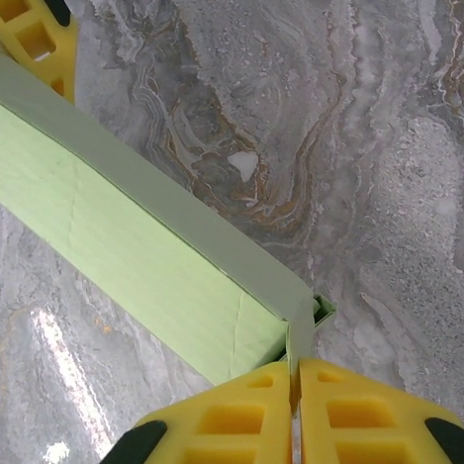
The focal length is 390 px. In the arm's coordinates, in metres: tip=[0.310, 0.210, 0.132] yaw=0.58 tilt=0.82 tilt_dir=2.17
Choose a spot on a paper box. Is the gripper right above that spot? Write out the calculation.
Paper box: pixel (122, 222)
Going straight down, the gripper lands at: (300, 382)
Gap right in the picture: about -0.047 m
Gap up in the picture: about 0.041 m
Picture right, in the arm's axes = (cos(yaw), sin(yaw)) = (cos(0.58), sin(0.58)) = (0.836, 0.548)
Picture up, in the arm's axes = (-sin(yaw), cos(yaw)) = (-0.548, 0.836)
Move = gap right * picture right + gap up * picture up = -0.047 * (0.836, 0.548) + 0.041 * (-0.548, 0.836) = (-0.062, 0.009) m
Goal = tip + move = (0.310, 0.210) + (-0.062, 0.009) = (0.248, 0.219) m
Distance to move = sqrt((-0.062)^2 + 0.009^2) = 0.063 m
Lined up (within 0.02 m)? 0.063 >= 0.02, so no
